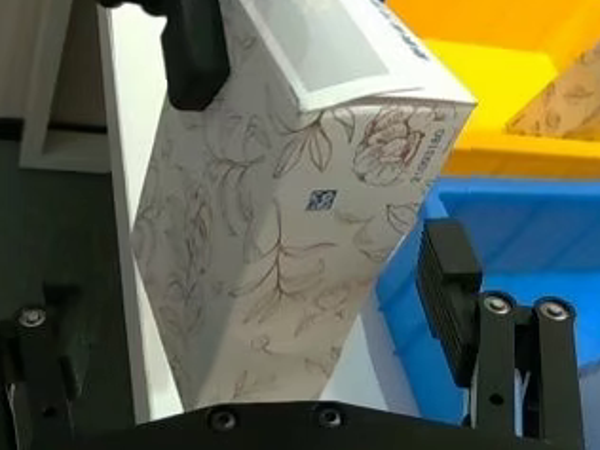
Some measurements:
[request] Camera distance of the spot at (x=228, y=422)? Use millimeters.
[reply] Roughly 127 millimeters.
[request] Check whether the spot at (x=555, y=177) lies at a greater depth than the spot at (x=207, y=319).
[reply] Yes.
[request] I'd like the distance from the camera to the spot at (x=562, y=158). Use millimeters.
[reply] It's about 403 millimeters away.
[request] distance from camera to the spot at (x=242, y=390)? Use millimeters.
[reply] Close to 181 millimeters.
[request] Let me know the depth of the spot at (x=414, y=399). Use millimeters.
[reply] The spot at (x=414, y=399) sits about 377 millimeters away.
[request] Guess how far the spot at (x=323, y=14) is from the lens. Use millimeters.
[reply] Roughly 137 millimeters.
